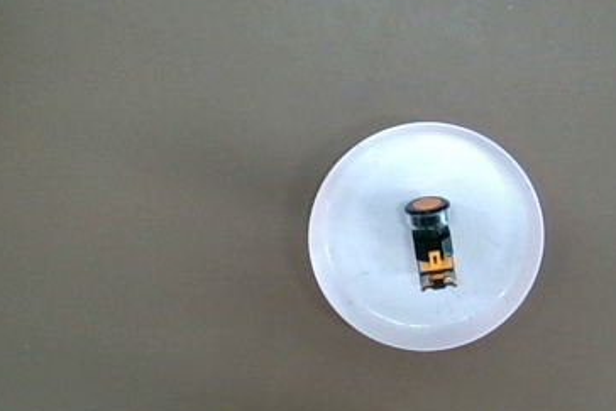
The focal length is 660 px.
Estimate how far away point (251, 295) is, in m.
0.546
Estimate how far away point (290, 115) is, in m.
0.516
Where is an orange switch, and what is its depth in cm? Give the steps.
Location: (429, 239)
Endpoints: (425, 197), (443, 286)
Size in pixels = √((443 - 425)² + (286 - 197)²) = 91 px
Real size ≈ 7.0 cm
Distance from the camera = focal length · real size / size in pixels = 660 · 7.0 / 91 = 50.8 cm
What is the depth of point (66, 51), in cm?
51.0
